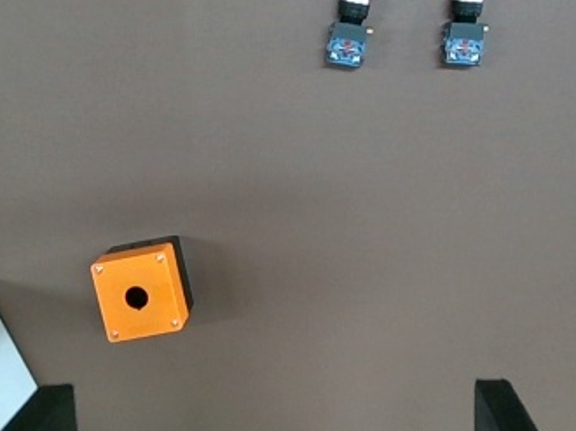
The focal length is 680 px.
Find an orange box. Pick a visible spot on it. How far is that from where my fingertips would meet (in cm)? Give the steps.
Where the fingertips would meet: at (275, 393), depth ~ 16.4 cm
Orange box: at (138, 276), depth ~ 62.5 cm
Ahead = object depth - fingertip depth = 62.5 - 16.4 = 46.1 cm
Right of the fingertips ~ -15.7 cm
Down from the fingertips ~ 6.0 cm
Straight-line distance = sqrt(ahead**2 + right**2 + down**2) = sqrt(46.1**2 + (-15.7)**2 + 6.0**2) = 49.1 cm
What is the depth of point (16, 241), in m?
0.684
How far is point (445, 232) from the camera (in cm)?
68.3
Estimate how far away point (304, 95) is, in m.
0.665
